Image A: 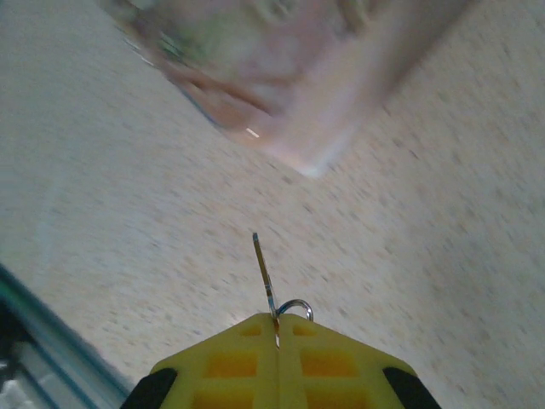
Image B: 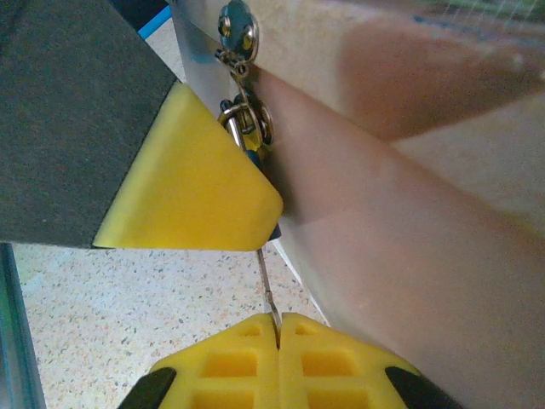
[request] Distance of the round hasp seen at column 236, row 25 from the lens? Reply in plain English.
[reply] The camera is separated from the round hasp seen at column 236, row 25 by 75 mm.
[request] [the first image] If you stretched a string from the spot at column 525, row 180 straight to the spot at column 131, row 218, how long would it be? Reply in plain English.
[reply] The spot at column 525, row 180 and the spot at column 131, row 218 sit about 276 mm from each other.
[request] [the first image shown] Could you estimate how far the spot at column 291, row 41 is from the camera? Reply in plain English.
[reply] The spot at column 291, row 41 has a depth from the camera of 131 mm.
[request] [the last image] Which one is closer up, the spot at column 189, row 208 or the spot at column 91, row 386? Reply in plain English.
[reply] For the spot at column 189, row 208 versus the spot at column 91, row 386, closer to the camera is the spot at column 189, row 208.
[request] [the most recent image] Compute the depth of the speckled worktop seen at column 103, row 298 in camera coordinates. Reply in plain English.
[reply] The speckled worktop seen at column 103, row 298 sits 263 mm from the camera.
